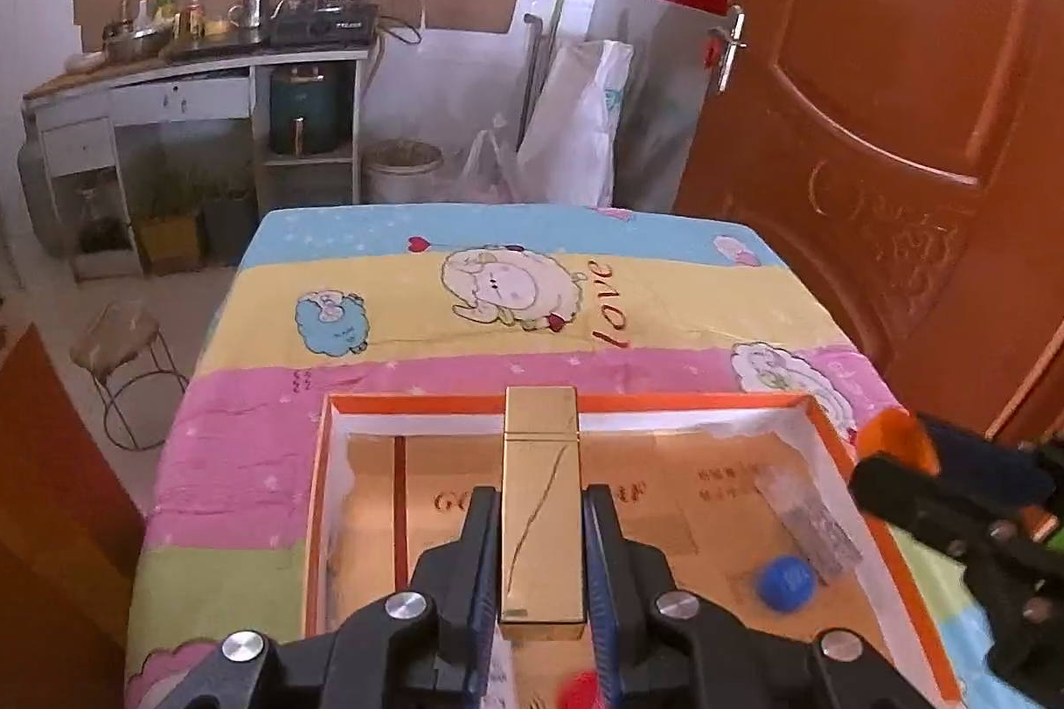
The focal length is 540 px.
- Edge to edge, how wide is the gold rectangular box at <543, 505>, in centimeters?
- Probably around 1.8 centimeters.
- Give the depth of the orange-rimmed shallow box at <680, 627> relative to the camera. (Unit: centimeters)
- Around 7.4 centimeters.
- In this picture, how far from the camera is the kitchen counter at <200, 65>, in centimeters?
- It's 110.7 centimeters away.
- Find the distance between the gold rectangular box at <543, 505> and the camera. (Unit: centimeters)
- Approximately 11.6 centimeters.
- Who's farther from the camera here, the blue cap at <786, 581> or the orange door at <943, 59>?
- The orange door lies farther out.
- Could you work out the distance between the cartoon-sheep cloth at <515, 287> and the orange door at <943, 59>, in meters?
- Roughly 0.639 meters in a straight line.
